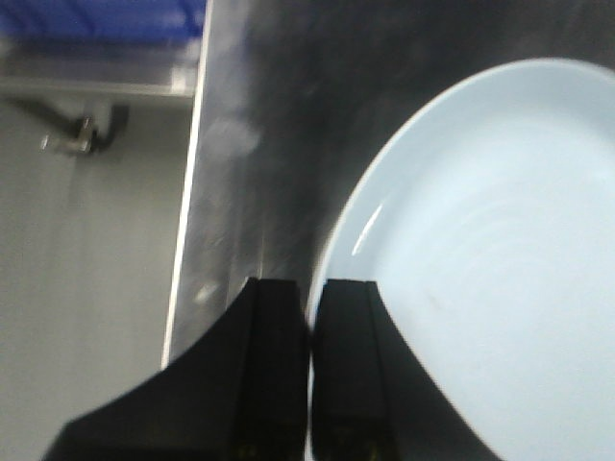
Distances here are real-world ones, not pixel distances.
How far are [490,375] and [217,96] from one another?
158 millimetres

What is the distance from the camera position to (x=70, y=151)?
3.403ft

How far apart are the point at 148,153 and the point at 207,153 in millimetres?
931

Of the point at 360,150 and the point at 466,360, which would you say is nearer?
the point at 466,360

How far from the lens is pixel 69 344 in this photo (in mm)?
1024

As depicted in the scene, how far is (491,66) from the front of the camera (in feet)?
0.706

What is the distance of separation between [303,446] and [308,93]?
16.5 centimetres

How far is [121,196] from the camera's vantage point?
1.075 meters

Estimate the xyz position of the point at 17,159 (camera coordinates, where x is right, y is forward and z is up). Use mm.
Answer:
(-638, 1103, 108)

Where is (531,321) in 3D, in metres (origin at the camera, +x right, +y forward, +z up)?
(0.084, 0.172, -0.041)

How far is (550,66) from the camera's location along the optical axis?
0.168 meters

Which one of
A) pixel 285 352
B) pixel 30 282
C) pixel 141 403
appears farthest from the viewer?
pixel 30 282

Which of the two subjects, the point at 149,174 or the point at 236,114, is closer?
the point at 236,114

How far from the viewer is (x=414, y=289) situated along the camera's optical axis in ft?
0.539

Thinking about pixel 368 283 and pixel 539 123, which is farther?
pixel 539 123

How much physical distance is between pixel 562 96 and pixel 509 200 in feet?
0.136

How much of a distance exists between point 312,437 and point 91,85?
661 mm

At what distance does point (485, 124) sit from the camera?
16.9cm

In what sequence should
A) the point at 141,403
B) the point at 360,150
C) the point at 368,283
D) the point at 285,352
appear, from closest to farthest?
the point at 141,403, the point at 285,352, the point at 368,283, the point at 360,150

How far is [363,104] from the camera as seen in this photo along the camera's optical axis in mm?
214

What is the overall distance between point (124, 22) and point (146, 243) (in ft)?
1.797

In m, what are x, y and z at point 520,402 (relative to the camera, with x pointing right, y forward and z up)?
(0.077, 0.167, -0.068)

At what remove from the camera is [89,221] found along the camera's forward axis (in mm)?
1069
